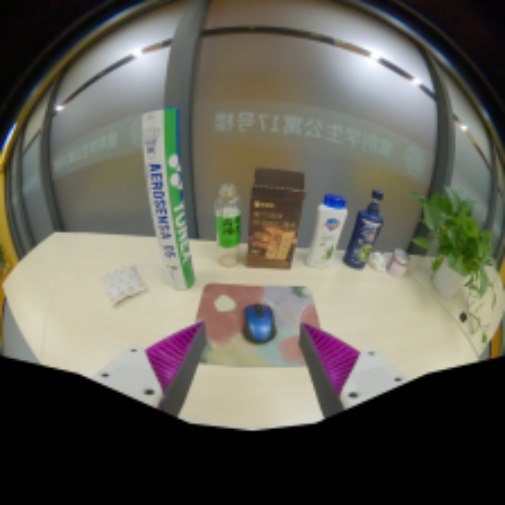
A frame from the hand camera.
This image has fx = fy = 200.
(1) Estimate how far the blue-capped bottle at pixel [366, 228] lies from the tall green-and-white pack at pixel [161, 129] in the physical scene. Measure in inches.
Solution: 20.1 inches
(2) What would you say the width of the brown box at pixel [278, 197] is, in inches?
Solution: 4.2 inches
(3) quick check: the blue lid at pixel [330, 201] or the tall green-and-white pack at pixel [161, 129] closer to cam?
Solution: The tall green-and-white pack
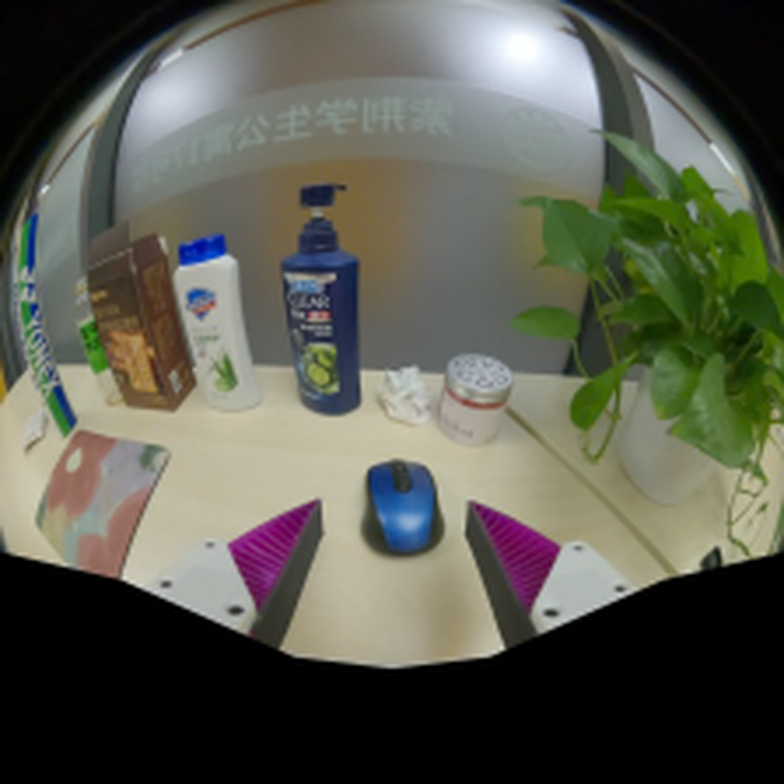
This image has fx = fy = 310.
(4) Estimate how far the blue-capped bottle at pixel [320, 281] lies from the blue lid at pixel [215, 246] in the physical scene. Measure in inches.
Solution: 4.7 inches
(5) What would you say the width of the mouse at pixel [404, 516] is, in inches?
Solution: 2.0 inches
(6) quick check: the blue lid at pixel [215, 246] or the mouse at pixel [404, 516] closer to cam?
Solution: The mouse
